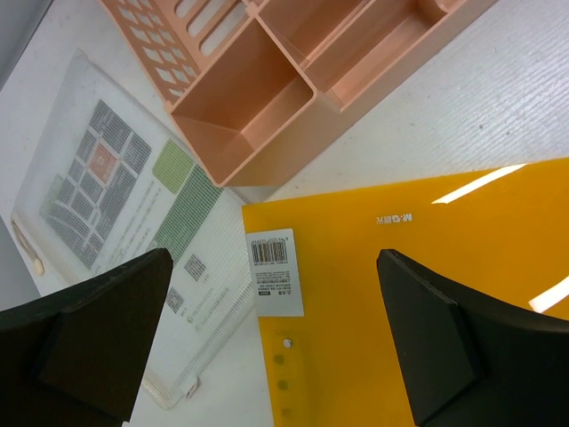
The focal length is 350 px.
Depth reading at the folder near x=347, y=276 (cm)? Answer: approximately 26.0 cm
How far away from the viewer does the surface at x=488, y=155 sit (cm)? Answer: approximately 22.6 cm
How much distance separates the camera from the surface at x=156, y=77 (cm)? Answer: approximately 23.3 cm
More than 10 cm between the camera and the surface at x=511, y=172? Answer: yes
Can you tell how far the surface at x=331, y=251 is from the camera (cm)? Answer: approximately 26.2 cm
Give me the depth of the surface at x=540, y=214. Measure in cm. Answer: approximately 21.6 cm
